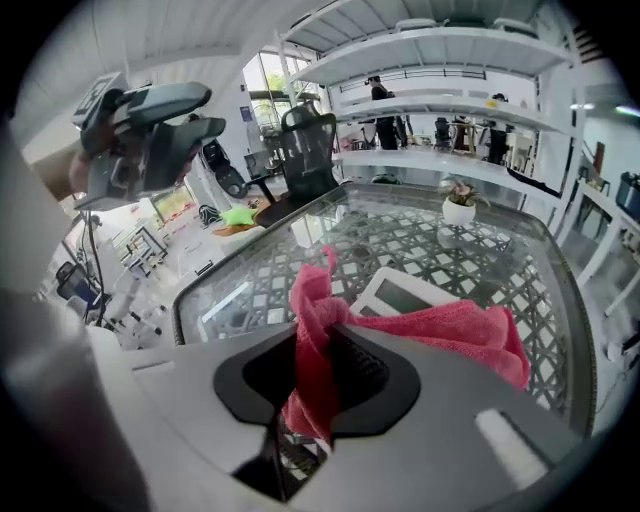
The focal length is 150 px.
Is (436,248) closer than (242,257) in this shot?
Yes

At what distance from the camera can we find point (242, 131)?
3.051m

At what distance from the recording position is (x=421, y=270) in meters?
0.193

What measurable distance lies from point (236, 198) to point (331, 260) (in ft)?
6.208

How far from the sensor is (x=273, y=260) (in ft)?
0.887

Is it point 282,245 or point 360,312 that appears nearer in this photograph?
point 360,312

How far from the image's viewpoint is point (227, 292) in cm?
22.3

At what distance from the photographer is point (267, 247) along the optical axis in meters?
0.306

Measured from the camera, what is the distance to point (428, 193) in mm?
352

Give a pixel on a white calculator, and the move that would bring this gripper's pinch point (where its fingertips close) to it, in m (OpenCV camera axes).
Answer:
[399,297], offset (0.074, -0.012, 0.013)

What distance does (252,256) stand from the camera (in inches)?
11.43

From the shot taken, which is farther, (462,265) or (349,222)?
(349,222)

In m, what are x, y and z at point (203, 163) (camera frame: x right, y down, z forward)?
(-1.327, -0.979, 1.286)

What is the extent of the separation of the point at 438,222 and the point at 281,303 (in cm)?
33.4

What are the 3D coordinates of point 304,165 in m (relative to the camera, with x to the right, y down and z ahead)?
(-0.133, -0.648, 1.050)

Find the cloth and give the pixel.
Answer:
(317, 345)

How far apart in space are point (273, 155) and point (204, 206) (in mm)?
2490

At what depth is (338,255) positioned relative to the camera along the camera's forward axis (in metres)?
0.251

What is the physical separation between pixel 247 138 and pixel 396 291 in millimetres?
4763
